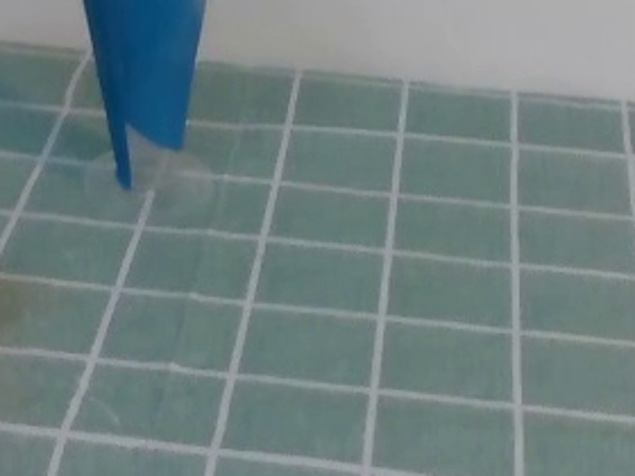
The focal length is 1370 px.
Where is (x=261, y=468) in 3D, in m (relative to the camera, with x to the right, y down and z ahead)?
(-0.015, 0.063, 0.373)

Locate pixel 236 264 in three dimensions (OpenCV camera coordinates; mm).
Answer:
(-26, 8, 441)

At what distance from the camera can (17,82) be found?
51.2 cm

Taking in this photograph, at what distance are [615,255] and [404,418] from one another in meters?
0.111

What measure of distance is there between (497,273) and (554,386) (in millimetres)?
53

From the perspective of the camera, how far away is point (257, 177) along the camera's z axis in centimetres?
47.8

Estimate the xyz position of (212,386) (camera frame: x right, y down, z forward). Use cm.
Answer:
(-3.1, 4.3, 39.6)

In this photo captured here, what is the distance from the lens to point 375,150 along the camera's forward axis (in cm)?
49.8

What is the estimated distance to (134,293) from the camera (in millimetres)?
425

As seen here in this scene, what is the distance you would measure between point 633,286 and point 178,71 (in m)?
0.163

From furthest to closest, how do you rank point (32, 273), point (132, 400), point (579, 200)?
point (579, 200) > point (32, 273) > point (132, 400)

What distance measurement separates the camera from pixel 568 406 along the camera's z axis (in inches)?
15.84

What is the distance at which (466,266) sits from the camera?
17.70 inches

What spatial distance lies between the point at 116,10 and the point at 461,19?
0.156 meters

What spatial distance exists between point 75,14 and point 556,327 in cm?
22.6

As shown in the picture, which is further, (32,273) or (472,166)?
(472,166)

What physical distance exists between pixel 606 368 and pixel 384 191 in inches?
4.16

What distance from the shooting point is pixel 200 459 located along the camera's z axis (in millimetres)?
374

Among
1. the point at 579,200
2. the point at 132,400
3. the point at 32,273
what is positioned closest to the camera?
the point at 132,400

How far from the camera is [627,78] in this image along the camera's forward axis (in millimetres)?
534

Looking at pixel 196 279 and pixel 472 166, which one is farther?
pixel 472 166

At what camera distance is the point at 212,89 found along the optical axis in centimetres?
52.1
